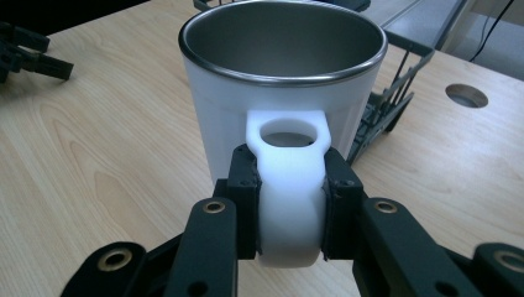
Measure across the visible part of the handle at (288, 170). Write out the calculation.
True span: about 5.1 cm
Edges: (288, 111), (288, 266)
Span in the image = 266 - 111 = 155 px
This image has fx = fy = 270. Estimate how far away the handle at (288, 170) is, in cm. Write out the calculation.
Distance = focal length * true span / span in the image = 270 * 5.1 / 155 = 8.9 cm
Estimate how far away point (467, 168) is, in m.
0.272
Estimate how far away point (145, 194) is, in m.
0.252
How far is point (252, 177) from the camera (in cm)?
7.8
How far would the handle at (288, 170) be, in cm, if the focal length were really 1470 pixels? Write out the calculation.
Distance = focal length * true span / span in the image = 1470 * 5.1 / 155 = 48.4 cm
